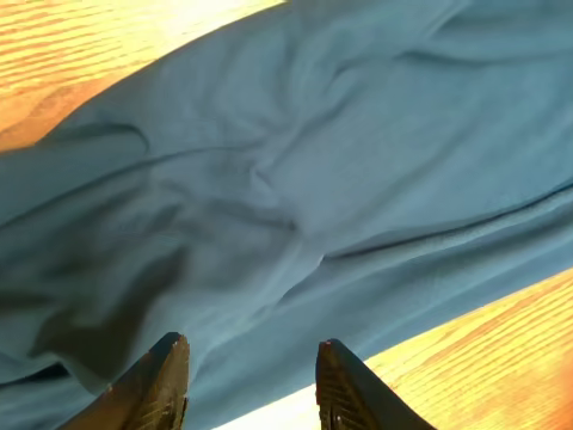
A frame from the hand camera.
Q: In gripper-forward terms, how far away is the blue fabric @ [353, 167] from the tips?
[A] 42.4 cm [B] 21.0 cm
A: [B]
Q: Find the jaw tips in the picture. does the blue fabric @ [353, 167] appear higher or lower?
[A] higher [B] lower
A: [A]
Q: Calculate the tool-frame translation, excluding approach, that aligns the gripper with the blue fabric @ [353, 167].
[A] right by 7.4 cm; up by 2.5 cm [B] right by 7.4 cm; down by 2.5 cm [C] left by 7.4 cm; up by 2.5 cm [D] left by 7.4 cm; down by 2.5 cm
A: [B]
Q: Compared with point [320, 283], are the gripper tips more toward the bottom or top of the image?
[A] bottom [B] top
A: [A]
